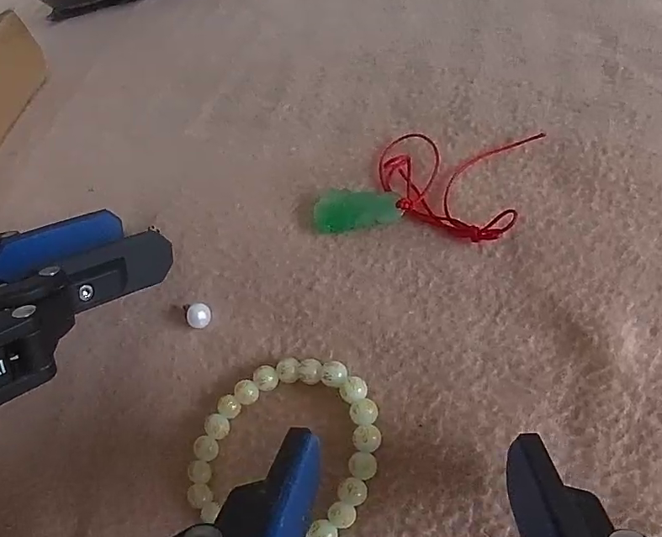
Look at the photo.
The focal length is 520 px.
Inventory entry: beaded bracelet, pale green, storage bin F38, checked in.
(1) Are the camera and pixel (17, 393) separated by more than 9 inches? (Y/N)
Solution: N
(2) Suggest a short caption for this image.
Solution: Jewelry on a soft surface near robot grippers
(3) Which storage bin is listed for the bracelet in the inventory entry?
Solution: F38
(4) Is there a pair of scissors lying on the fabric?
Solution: No, there isn't.
(5) Is it the case that pixel (42, 126) is closer to the camera than pixel (110, 279)? (Y/N)
Solution: N
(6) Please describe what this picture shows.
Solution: A green pendant on a red cord, a pale beaded bracelet and a small white pearl-like bead lie on a soft pinkish-beige surface, with black and blue gripper parts reaching into view.
(7) Please report the distance between the lens and the green jade pendant at (355, 210). Give it in inches. Number only.
Solution: 7.0
(8) What distance separates pixel (67, 452) from the camera? Give it in inches. Number only.
Solution: 6.5
